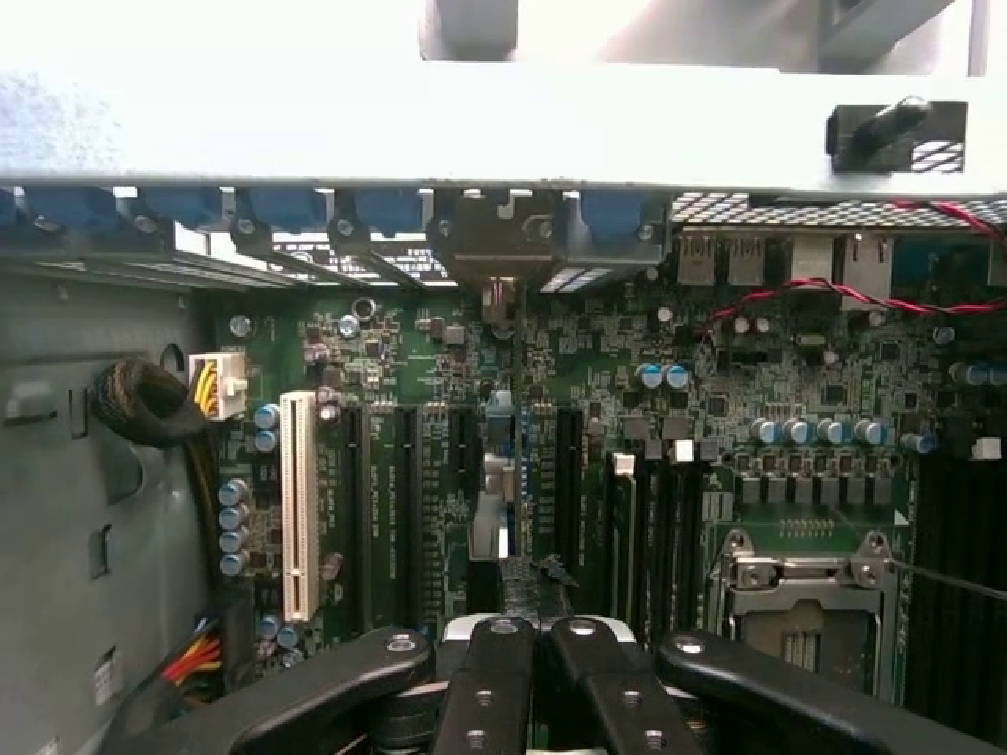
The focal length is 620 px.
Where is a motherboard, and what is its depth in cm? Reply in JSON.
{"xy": [697, 456], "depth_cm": 22.4}
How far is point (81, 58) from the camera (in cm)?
8.3
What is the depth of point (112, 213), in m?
0.121
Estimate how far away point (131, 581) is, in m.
0.198
